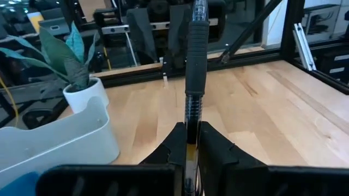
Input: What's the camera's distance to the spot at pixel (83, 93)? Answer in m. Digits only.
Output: 0.437
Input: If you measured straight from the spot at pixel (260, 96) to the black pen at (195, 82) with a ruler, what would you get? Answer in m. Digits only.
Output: 0.393
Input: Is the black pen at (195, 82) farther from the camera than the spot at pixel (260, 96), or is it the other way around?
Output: spot at pixel (260, 96)
